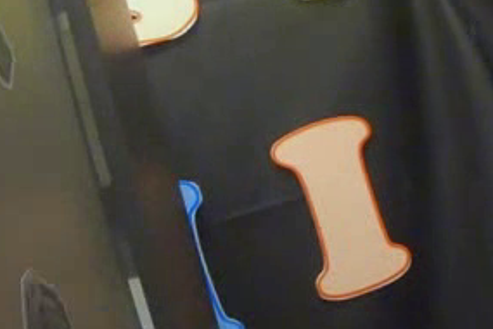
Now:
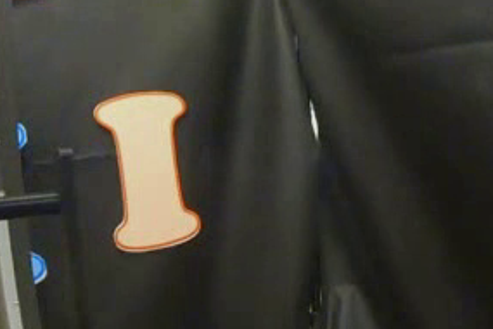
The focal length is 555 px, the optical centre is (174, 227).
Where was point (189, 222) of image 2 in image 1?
[398, 257]
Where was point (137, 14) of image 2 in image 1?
[293, 35]
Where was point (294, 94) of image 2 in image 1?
[487, 91]
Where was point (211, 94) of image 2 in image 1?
[397, 108]
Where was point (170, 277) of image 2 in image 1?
[384, 320]
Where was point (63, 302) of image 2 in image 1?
out of view
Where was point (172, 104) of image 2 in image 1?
[354, 128]
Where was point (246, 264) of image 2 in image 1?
[467, 292]
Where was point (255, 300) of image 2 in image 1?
out of view
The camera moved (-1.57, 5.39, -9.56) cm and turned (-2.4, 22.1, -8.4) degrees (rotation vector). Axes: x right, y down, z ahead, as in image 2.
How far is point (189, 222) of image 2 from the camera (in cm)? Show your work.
In image 1: (398, 257)
Lens distortion: too large to triangulate
Estimated depth ≈ 103.1 cm
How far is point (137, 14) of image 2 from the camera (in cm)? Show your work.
In image 1: (293, 35)
Lens distortion: too large to triangulate
Estimated depth ≈ 95.6 cm
